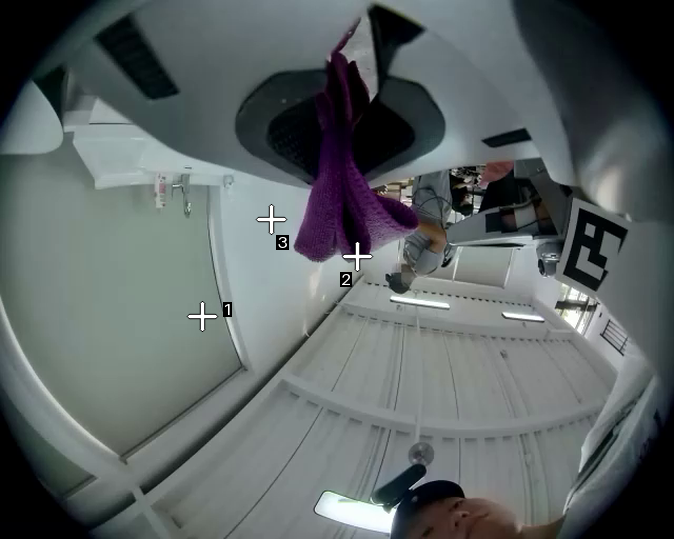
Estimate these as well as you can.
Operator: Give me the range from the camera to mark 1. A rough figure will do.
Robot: about 1.1 metres
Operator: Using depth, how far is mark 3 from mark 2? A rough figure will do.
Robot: about 1.5 metres
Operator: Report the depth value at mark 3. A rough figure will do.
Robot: about 1.4 metres
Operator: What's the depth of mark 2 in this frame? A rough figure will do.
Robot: about 0.1 metres
